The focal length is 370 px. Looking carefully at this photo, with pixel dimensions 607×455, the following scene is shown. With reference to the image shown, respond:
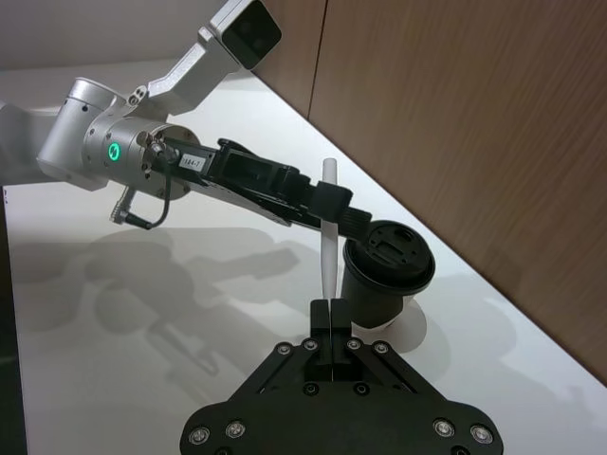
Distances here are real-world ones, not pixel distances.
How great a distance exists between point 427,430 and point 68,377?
0.36 m

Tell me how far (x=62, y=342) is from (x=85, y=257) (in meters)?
0.11

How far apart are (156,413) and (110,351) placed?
0.08m

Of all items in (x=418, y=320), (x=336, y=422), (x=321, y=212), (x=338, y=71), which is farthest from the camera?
(x=338, y=71)

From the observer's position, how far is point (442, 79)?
46.4cm

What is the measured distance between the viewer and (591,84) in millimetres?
336

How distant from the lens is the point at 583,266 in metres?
0.39

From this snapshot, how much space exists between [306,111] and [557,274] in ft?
1.70

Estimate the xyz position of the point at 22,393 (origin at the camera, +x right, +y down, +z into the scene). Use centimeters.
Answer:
(-25.1, 14.8, 32.7)

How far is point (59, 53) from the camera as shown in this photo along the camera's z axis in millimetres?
787

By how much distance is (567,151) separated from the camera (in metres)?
0.37

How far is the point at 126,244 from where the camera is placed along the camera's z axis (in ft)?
1.50

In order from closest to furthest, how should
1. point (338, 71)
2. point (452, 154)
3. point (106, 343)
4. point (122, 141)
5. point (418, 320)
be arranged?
point (122, 141) → point (106, 343) → point (418, 320) → point (452, 154) → point (338, 71)

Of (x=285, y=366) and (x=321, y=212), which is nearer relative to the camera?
(x=285, y=366)

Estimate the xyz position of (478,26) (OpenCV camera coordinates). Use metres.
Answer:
(0.191, -0.222, 0.406)

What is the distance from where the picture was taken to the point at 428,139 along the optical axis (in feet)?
1.67

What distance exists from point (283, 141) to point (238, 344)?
0.41 metres

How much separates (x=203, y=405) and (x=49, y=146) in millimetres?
261

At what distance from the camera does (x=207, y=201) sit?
1.736ft

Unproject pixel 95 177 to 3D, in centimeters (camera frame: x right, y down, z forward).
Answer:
(-18.6, -4.4, 32.8)

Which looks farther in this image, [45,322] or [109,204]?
[109,204]

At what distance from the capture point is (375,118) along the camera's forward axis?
588 millimetres

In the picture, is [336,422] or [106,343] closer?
[336,422]
